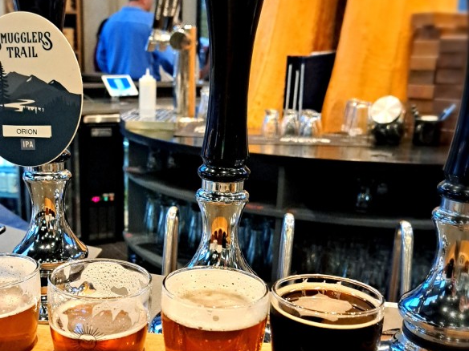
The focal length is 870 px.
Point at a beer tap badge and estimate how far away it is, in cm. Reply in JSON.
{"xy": [26, 89], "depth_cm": 70.5}
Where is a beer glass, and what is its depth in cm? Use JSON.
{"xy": [214, 324], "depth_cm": 57.9}
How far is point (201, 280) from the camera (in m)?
0.641
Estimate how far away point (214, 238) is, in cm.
69.8
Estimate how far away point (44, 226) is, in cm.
77.6
